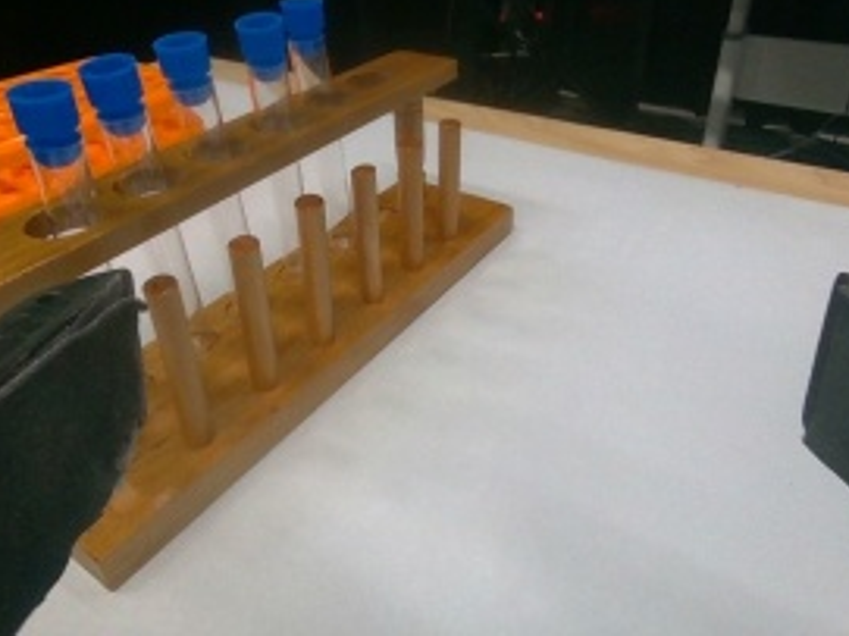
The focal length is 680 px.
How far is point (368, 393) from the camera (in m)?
0.254
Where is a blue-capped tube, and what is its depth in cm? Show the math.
Pixel: (42, 101)
Endpoints: (36, 79), (72, 231)
Size in the image = √((72 − 36)² + (231 − 79)²) = 156 px
Real size ≈ 4.2 cm
Distance from the camera = focal length × real size / size in the image = 680 × 4.2 / 156 = 18.3 cm
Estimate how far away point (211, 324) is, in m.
0.269
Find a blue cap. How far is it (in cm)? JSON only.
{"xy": [305, 7], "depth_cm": 25.4}
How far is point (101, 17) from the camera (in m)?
1.355
